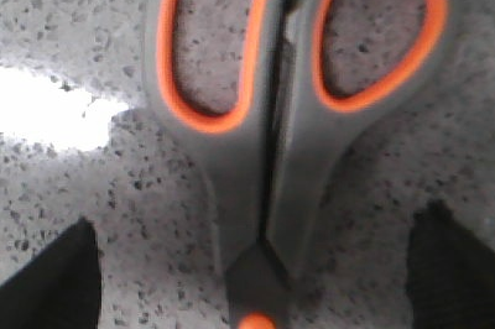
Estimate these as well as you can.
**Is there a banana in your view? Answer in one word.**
No

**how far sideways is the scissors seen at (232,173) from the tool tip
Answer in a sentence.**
The side-to-side move that centers the gripper on the scissors seen at (232,173) is 0.008 metres to the left.

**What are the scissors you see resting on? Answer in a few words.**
A speckled grey surface

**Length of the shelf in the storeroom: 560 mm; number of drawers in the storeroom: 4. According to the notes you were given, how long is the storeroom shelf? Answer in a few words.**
560 mm

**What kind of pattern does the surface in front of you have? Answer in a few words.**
Grey with dark speckles

